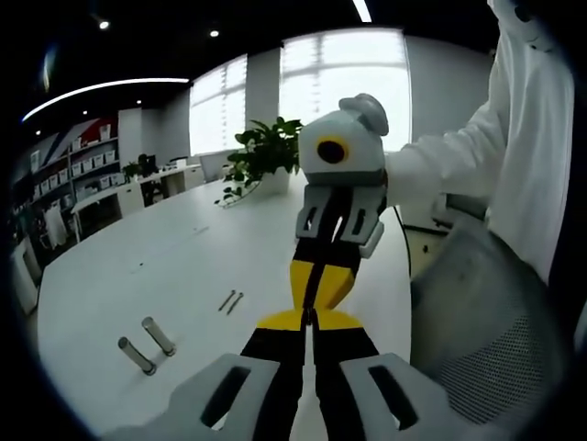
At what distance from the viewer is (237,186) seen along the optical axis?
805mm

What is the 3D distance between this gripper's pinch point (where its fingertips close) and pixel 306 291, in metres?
0.03

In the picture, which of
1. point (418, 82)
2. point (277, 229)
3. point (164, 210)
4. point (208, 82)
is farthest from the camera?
point (208, 82)

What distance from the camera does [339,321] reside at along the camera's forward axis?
8.9 cm

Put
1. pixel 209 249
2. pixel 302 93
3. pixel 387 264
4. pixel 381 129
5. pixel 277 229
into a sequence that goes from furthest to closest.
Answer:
pixel 302 93
pixel 277 229
pixel 209 249
pixel 387 264
pixel 381 129

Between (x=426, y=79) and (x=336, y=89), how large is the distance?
47.37 inches

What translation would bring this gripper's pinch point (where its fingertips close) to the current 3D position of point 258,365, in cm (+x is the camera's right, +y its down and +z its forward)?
(-2.0, -0.9, -6.2)

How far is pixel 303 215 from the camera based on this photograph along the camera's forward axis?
183 mm

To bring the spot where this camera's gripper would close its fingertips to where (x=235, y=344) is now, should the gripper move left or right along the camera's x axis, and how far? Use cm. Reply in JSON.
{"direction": "left", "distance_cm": 10.0}

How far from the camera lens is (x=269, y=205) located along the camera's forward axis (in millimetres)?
745

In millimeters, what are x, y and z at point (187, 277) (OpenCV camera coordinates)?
(-245, 112, 339)

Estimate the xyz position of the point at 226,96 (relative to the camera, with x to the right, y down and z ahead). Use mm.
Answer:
(-1467, -2363, 2806)

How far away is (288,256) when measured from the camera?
426 millimetres

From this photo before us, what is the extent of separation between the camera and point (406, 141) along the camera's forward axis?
1.98 meters

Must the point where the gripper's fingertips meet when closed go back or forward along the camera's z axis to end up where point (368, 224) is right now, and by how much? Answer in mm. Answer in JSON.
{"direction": "forward", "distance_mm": 37}

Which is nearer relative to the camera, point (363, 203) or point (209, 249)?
point (363, 203)

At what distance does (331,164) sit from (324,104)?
100.76 inches

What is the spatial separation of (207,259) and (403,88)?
2.58 meters

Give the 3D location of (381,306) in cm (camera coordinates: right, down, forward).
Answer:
(12.4, 13.5, 28.3)

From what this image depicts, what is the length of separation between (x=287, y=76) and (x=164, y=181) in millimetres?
2926

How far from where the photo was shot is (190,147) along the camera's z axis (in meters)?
3.58

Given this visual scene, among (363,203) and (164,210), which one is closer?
(363,203)

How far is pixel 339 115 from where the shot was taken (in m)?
0.15

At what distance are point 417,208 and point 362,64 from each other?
1975 mm

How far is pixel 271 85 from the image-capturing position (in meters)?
2.32

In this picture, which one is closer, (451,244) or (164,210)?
(451,244)

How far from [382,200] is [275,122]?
2.83 meters
